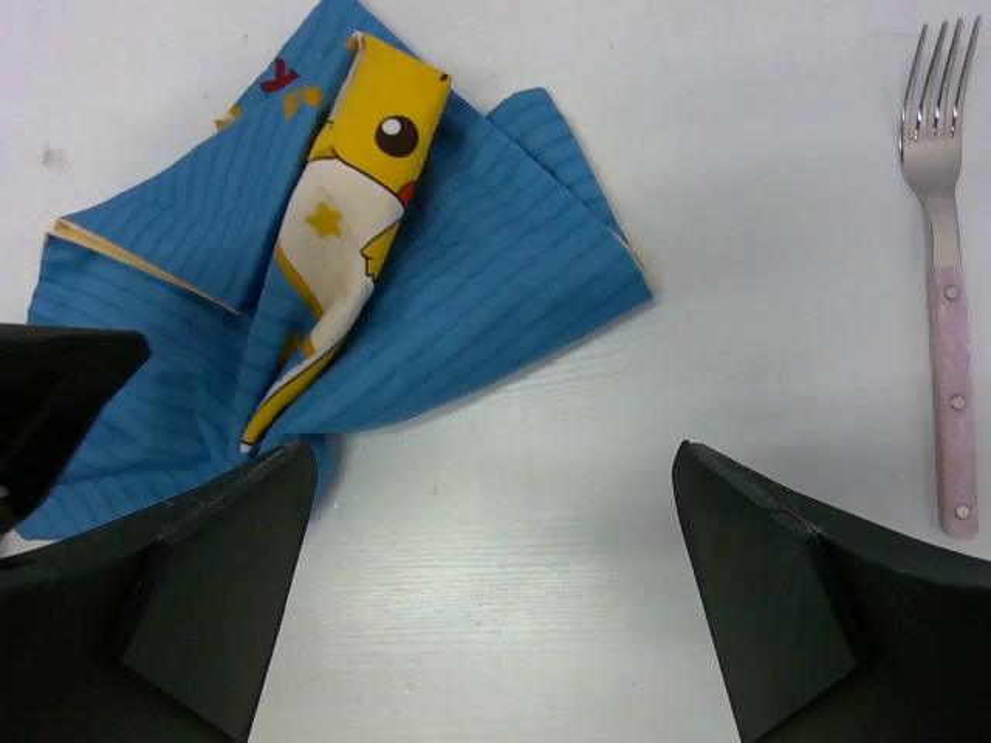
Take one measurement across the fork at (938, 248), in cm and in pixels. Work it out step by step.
Actual size ~ 19.7 cm
Endpoints: (937, 489), (939, 31)
Size in the image = sqrt((939 - 937)**2 + (489 - 31)**2) = 458 px
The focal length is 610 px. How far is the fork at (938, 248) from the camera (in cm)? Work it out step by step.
Distance from the camera = focal length * actual size / size in the image = 610 * 19.7 / 458 = 26.2 cm
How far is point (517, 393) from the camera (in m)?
0.296
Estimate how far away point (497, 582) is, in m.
0.295
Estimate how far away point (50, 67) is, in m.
0.362
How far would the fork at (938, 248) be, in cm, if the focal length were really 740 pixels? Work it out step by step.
Distance from the camera = focal length * actual size / size in the image = 740 * 19.7 / 458 = 31.8 cm
